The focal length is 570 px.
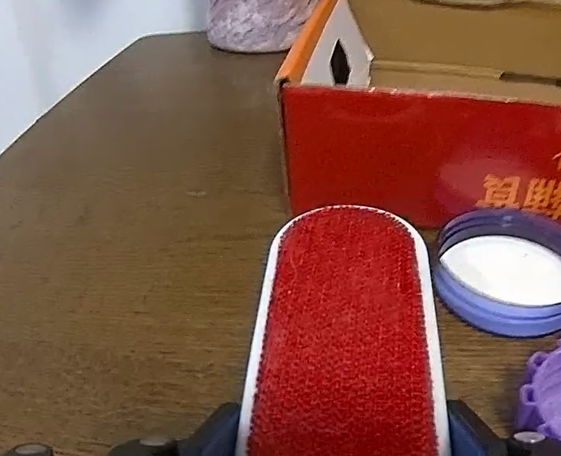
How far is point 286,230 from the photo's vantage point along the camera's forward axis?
19.3 cm

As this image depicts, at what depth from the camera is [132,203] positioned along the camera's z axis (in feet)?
0.997

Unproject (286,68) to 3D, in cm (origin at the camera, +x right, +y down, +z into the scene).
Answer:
(0.2, -7.0, 24.5)

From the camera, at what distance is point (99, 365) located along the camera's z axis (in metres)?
0.209

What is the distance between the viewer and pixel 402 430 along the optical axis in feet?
0.411

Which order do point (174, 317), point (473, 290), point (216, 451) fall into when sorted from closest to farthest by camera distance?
point (216, 451) → point (473, 290) → point (174, 317)

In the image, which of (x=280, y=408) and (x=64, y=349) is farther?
(x=64, y=349)

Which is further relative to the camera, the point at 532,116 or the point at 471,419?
the point at 532,116

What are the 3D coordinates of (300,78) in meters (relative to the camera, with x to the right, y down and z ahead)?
(0.008, -0.066, 0.248)

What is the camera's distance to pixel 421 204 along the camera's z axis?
25.2 centimetres

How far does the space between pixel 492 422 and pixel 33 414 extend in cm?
16.4

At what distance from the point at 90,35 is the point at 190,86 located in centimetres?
28.2

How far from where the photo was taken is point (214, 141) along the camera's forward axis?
14.08 inches

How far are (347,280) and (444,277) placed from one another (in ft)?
0.206

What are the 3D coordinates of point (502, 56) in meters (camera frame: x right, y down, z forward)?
(0.173, -0.140, 0.419)

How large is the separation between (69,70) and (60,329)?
0.537 m

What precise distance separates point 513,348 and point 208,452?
134 mm

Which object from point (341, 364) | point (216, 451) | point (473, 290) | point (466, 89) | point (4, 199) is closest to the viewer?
point (216, 451)

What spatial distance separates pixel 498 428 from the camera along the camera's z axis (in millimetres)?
168

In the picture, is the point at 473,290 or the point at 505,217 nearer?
the point at 473,290

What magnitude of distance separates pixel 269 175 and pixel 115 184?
9.0 centimetres

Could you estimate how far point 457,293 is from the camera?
0.209 m

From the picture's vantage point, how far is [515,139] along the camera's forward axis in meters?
0.223
